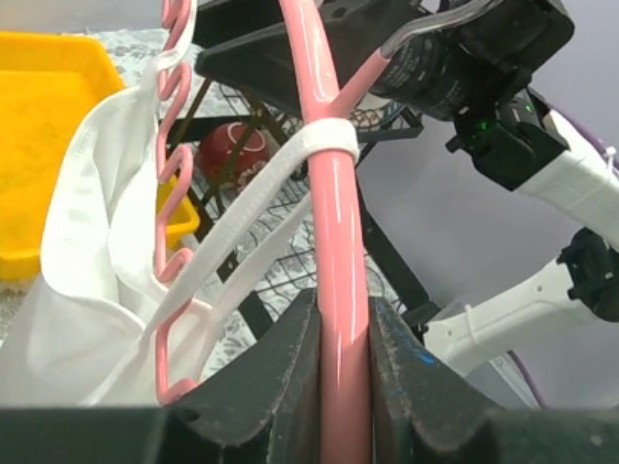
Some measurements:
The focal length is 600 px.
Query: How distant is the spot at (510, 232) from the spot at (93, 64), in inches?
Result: 27.3 in
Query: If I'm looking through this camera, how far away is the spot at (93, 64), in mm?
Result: 925 mm
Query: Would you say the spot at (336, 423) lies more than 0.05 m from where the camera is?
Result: yes
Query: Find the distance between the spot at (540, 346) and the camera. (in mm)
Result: 957 mm
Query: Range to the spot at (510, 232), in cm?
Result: 92.1 cm
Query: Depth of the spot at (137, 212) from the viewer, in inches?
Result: 10.5 in
